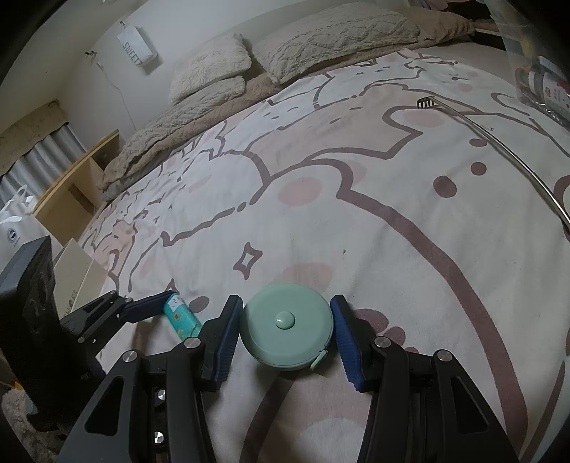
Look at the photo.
[INFO] the surface at (x=127, y=287) distance to camera: 25.4 cm
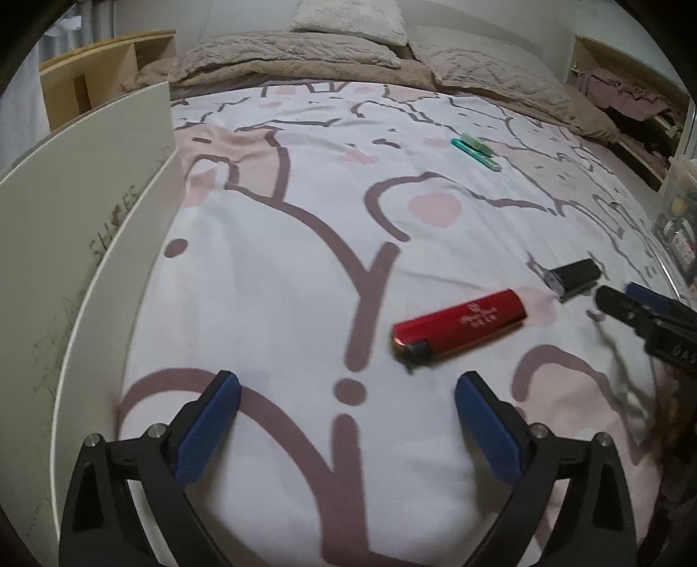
[INFO] the surface at (x=172, y=446) distance to camera: 5.8 cm
